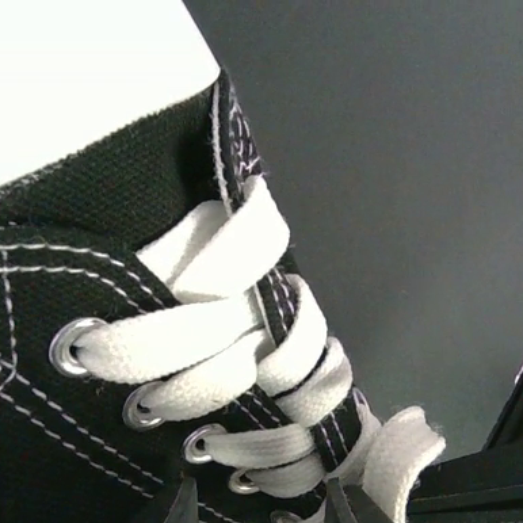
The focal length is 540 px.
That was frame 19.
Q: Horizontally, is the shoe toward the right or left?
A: left
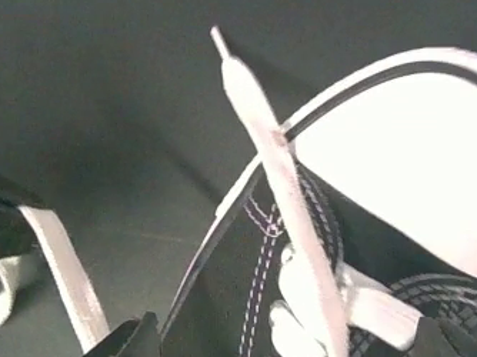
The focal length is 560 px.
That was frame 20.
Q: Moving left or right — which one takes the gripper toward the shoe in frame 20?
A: right
